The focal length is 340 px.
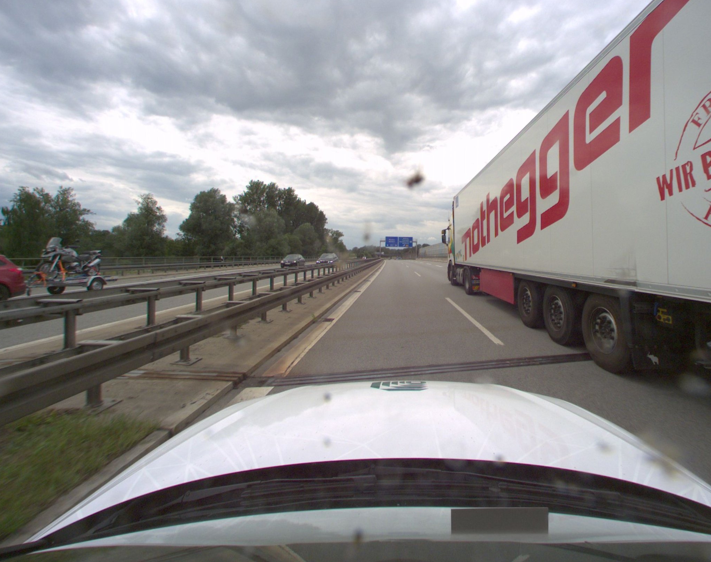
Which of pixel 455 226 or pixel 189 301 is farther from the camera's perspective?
pixel 455 226

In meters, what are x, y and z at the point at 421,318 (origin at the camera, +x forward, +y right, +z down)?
(8.19, 1.64, 0.88)

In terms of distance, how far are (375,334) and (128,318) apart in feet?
16.7

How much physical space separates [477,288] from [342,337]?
5.88 meters

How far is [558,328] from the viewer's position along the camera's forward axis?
5285 millimetres

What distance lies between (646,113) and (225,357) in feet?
19.3

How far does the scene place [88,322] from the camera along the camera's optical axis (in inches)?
291

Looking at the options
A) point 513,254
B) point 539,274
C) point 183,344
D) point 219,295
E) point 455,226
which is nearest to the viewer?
point 183,344

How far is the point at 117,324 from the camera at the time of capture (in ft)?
23.1

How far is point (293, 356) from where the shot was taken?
5521 millimetres

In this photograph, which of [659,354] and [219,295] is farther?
[219,295]

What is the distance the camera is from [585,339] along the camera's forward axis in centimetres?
458

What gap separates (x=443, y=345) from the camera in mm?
5721

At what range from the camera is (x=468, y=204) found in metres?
11.2

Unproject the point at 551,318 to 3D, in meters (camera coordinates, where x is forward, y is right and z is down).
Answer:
(5.63, 3.43, 0.65)

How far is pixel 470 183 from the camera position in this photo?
10.8m

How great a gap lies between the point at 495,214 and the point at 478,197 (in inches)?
71.8

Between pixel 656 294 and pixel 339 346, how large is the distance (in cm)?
449

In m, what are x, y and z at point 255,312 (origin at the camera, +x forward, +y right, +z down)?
(6.06, -1.66, 0.52)

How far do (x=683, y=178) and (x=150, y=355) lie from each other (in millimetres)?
5217

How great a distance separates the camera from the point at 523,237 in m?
6.42

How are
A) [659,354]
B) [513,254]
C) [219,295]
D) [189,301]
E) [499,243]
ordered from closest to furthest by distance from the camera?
[659,354] → [513,254] → [499,243] → [189,301] → [219,295]
